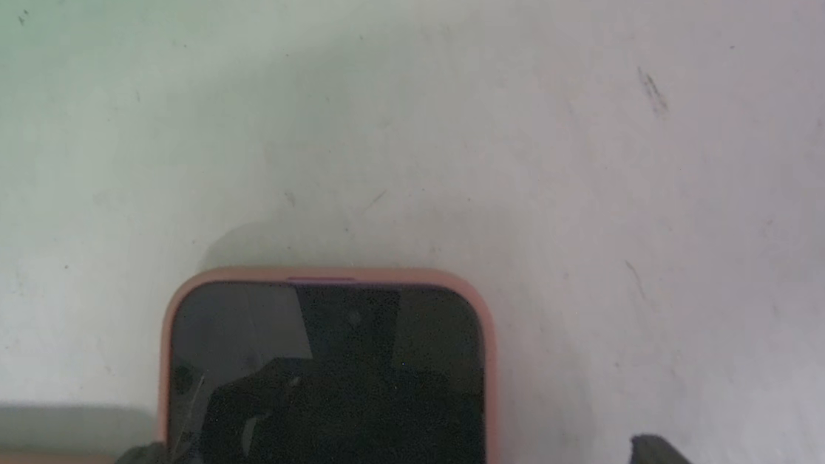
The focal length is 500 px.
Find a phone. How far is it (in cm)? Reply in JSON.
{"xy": [327, 406], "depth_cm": 11.1}
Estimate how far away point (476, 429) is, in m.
0.106
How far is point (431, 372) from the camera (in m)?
0.108
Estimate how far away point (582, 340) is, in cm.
11.1
